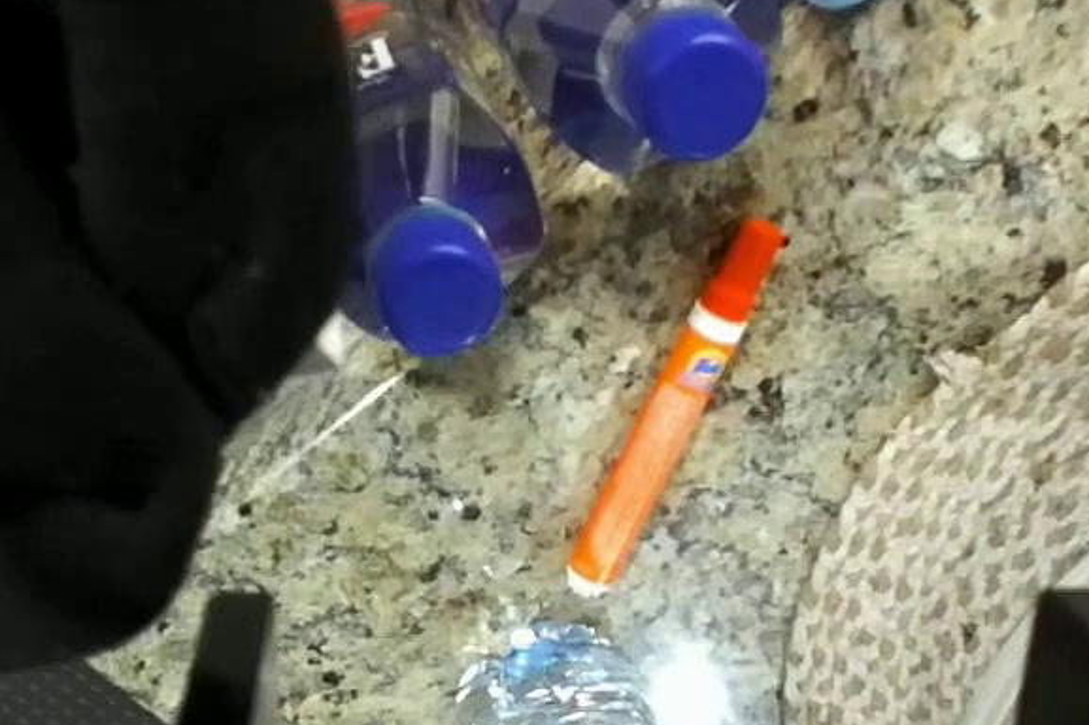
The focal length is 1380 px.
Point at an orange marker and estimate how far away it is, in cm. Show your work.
Pixel: (716, 325)
Edge pixels: (579, 594), (770, 223)
Size in pixels = √((770 - 579)² + (594 - 223)²) = 417 px
Physical size ≈ 13.0 cm
Depth = focal length · physical size / size in pixels = 1380 · 13.0 / 417 = 43.0 cm
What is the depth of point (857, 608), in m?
0.48
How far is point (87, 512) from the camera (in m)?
0.14
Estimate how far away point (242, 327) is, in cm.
13.6
